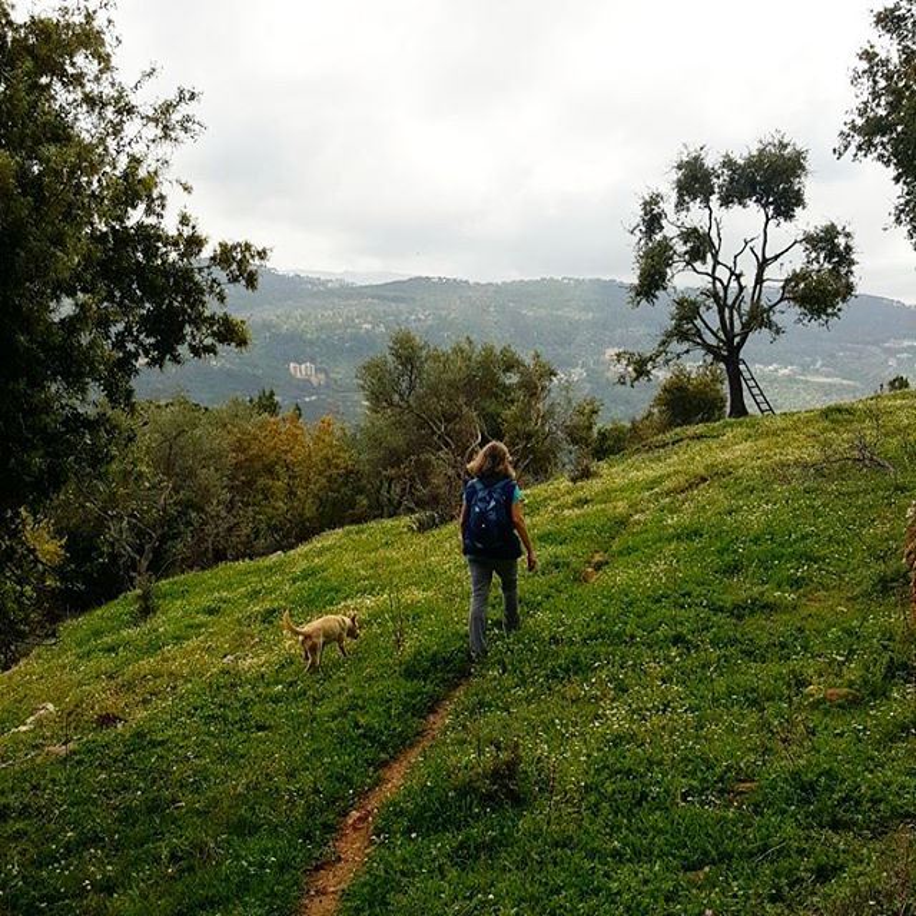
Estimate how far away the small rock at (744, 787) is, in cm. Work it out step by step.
Endpoints: (732, 787), (757, 787)
Physical size ~ 29.1 cm
Size in pixels = 757 - 732 = 25 px
Focal length ~ 780 px
Depth = focal length * physical size / size in pixels = 780 * 29.1 / 25 = 907.9 cm
